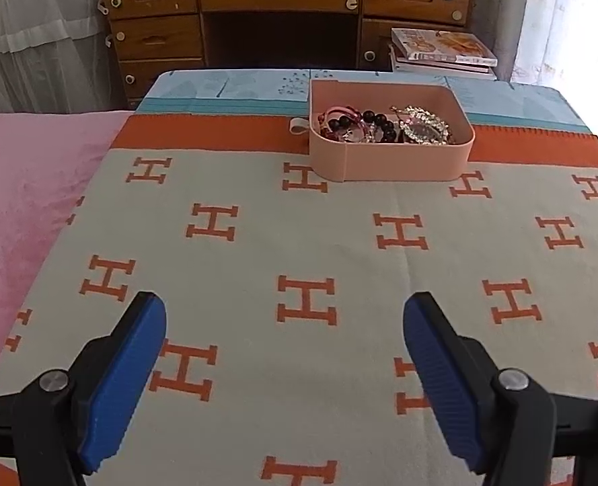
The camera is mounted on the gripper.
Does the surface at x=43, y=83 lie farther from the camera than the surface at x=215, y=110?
yes
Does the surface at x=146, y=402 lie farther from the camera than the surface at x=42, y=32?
no
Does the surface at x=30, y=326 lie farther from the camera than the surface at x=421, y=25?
no
